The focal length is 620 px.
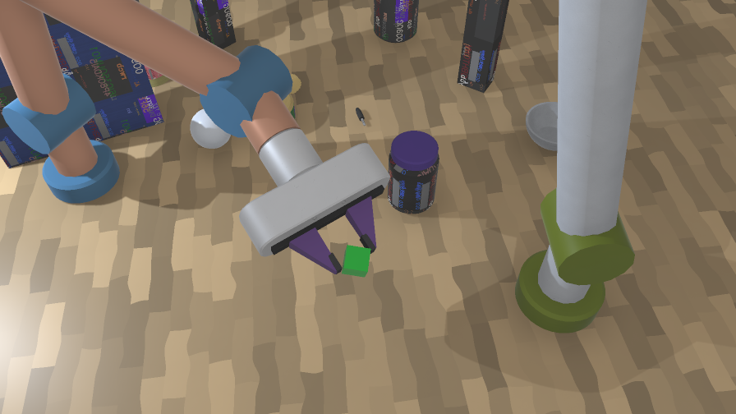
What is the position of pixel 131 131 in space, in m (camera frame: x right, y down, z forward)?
(-0.345, -0.109, 0.904)

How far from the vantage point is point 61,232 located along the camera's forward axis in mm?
791

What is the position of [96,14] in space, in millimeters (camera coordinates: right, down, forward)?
(-257, -182, 587)

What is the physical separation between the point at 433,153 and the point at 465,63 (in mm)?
257

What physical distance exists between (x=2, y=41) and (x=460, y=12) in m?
0.73

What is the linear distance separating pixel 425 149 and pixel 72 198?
1.512 ft

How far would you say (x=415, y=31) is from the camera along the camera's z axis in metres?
1.03

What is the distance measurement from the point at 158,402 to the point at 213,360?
0.07m

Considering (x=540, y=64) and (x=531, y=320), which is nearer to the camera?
(x=531, y=320)

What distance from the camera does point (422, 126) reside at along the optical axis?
0.91 meters

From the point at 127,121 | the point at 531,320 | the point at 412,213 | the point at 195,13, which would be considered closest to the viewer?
the point at 531,320

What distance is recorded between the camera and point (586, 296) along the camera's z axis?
0.69m

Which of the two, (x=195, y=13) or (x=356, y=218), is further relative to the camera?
(x=195, y=13)

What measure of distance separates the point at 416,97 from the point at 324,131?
15.6 cm

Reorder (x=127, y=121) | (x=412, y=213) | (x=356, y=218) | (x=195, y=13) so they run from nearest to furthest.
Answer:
(x=356, y=218)
(x=412, y=213)
(x=127, y=121)
(x=195, y=13)

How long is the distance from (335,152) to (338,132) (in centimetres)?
4.0

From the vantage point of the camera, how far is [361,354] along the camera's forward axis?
686mm

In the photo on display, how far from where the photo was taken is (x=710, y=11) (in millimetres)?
1091

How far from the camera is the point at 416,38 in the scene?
3.426ft

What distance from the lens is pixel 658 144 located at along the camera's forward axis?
34.89 inches

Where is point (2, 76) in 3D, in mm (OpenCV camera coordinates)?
(-449, -160, 763)

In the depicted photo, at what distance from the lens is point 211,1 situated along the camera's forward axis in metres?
0.96
